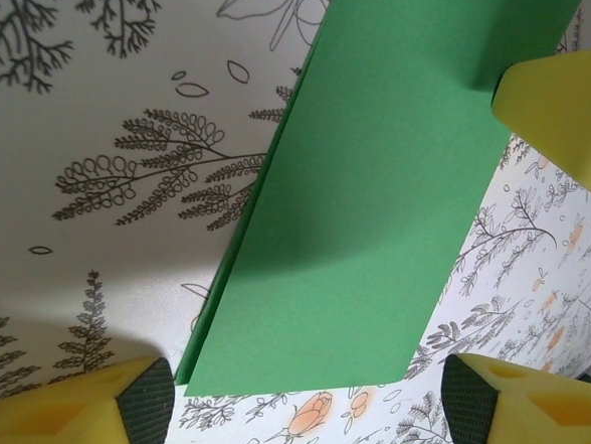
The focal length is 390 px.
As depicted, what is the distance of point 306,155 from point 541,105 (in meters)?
0.064

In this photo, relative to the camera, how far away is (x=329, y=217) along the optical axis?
106mm

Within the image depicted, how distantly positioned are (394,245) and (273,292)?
0.046m

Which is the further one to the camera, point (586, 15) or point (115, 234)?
point (586, 15)

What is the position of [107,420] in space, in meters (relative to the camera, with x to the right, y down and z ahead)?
(-0.032, 0.034, 0.066)

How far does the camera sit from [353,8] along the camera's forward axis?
0.088 metres

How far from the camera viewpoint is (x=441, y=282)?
0.156 metres

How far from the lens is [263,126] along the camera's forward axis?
8.6cm

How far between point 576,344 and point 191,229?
398 millimetres

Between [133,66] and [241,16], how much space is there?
0.023 m

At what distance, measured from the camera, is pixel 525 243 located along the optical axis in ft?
0.634

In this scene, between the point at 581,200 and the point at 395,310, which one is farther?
the point at 581,200

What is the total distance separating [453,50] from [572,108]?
0.115ft

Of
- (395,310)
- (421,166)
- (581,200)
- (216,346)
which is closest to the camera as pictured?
(216,346)

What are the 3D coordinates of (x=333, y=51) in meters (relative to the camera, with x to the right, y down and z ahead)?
(0.009, -0.038, 0.089)

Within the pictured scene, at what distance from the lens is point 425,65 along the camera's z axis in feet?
0.351

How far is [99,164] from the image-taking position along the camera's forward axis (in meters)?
0.070

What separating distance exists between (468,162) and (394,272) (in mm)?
46

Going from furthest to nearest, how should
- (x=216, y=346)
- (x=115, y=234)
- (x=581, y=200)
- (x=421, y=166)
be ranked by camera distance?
(x=581, y=200) → (x=421, y=166) → (x=216, y=346) → (x=115, y=234)

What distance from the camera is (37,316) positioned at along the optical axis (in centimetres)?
7.3

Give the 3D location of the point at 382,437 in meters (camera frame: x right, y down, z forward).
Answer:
(0.040, 0.100, 0.179)

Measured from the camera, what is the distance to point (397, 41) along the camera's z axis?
98 mm

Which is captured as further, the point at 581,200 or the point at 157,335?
the point at 581,200
